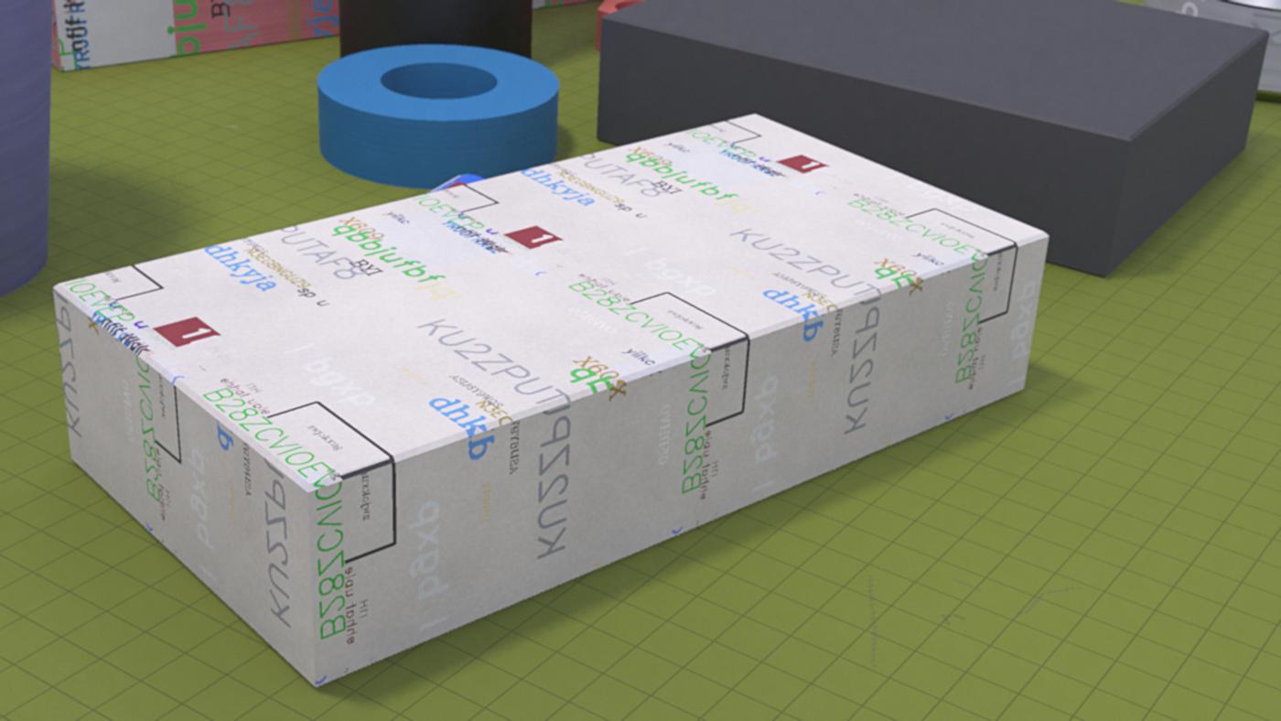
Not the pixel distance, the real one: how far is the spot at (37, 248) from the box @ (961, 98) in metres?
0.222 meters
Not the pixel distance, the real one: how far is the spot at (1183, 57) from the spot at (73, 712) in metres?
0.342 meters
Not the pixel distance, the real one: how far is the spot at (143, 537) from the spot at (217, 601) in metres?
0.025 meters
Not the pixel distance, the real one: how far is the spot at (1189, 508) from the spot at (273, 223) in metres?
0.229 meters
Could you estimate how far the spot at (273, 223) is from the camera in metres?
0.444 meters
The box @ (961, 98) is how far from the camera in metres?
0.443 meters
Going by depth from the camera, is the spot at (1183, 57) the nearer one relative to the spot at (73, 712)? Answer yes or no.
No
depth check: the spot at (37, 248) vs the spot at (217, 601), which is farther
The spot at (37, 248)
